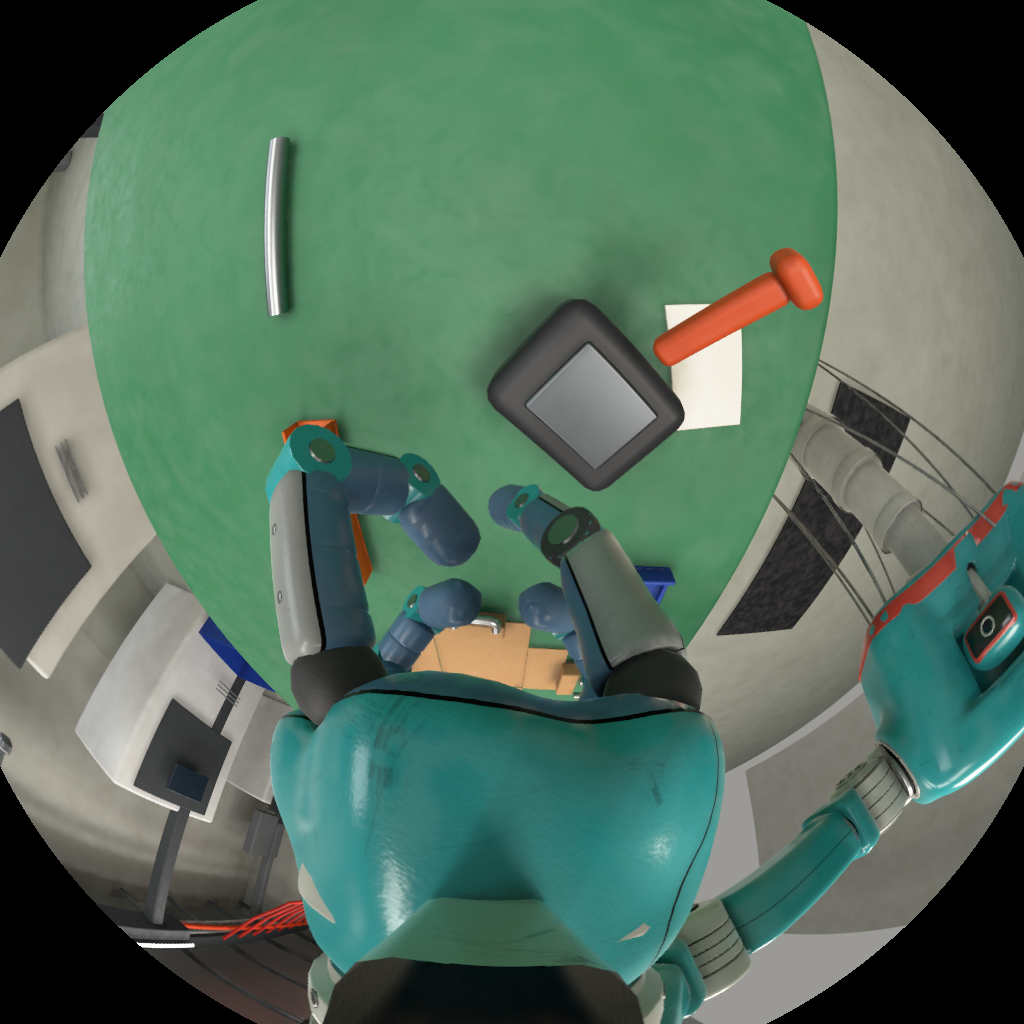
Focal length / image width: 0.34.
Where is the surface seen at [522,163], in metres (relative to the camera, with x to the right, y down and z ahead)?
(0.008, -0.255, 0.160)

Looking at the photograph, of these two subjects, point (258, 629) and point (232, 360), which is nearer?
point (232, 360)

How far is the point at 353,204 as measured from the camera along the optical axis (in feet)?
0.58

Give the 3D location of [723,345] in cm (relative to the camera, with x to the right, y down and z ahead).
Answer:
(17.5, -13.7, 22.4)

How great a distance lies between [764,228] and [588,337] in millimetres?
206

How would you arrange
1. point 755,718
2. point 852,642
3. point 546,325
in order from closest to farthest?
point 546,325 → point 852,642 → point 755,718

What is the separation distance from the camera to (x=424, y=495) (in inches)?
3.19

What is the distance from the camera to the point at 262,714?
3300 millimetres

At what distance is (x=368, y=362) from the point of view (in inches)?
10.28

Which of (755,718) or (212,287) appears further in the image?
(755,718)

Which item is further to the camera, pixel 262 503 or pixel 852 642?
pixel 852 642

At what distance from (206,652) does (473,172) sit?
352.6cm

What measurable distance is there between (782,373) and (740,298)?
0.563ft

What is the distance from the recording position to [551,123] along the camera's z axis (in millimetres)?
135

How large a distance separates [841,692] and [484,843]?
595.5 centimetres

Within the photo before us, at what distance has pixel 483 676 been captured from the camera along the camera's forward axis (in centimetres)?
54.0

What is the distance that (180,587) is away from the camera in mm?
2193

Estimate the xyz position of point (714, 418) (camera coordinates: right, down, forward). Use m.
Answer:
(0.180, -0.083, 0.262)

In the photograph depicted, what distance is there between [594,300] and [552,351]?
0.08m

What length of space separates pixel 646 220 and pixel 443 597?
0.28 metres

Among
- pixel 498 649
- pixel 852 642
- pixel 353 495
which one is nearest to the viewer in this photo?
pixel 353 495

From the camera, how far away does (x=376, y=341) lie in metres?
0.25

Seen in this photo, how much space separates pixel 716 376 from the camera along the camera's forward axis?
24.1cm
